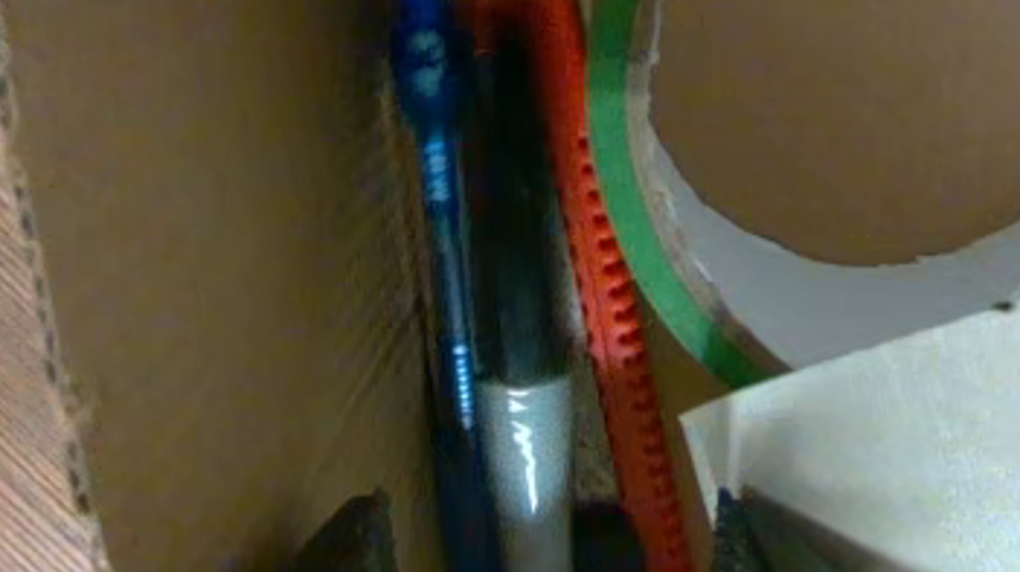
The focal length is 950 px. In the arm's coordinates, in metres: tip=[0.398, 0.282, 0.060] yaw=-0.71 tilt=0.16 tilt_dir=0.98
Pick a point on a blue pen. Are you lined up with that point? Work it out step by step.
Blue pen: at (434, 68)
Going straight down, the gripper lands at: (566, 331)
Error right in the picture: about -0.018 m
Error up in the picture: about 0.041 m
Picture right, in the arm's axes = (cos(yaw), sin(yaw)) = (cos(-0.71), sin(-0.71)) = (0.758, -0.652)
Picture up, in the arm's axes = (-sin(yaw), cos(yaw)) = (0.652, 0.758)
Move = error right * picture right + error up * picture up = -0.018 * (0.758, -0.652) + 0.041 * (0.652, 0.758) = (0.013, 0.043) m
Target = tip + move = (0.398, 0.282) + (0.013, 0.043) = (0.411, 0.325) m
Length of the move = sqrt(0.013^2 + 0.043^2) = 0.045 m
Lined up (within 0.02 m)? 0.045 >= 0.02, so no
